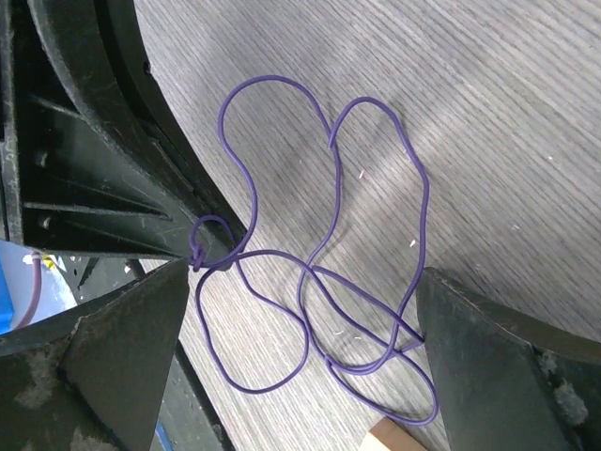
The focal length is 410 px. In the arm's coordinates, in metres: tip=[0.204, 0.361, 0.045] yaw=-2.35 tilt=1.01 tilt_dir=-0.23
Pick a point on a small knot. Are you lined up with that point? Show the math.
Small knot: pixel (200, 254)
Where the gripper would land, going straight down: (348, 262)
Gap right in the image: about -0.044 m
Gap up in the image: about 0.005 m
Image right, in the arm's axes = (cos(yaw), sin(yaw)) = (cos(-2.35), sin(-2.35)) = (-0.703, -0.711)
Image up, in the arm's axes = (-sin(yaw), cos(yaw)) = (0.711, -0.703)
Move = gap right * image right + gap up * image up = -0.044 * (-0.703, -0.711) + 0.005 * (0.711, -0.703) = (0.034, 0.028) m
Goal = tip + move = (0.204, 0.361) + (0.034, 0.028) = (0.238, 0.389) m
Length of the move = sqrt(0.034^2 + 0.028^2) = 0.044 m
Lined up (within 0.02 m)? 0.044 >= 0.02, so no
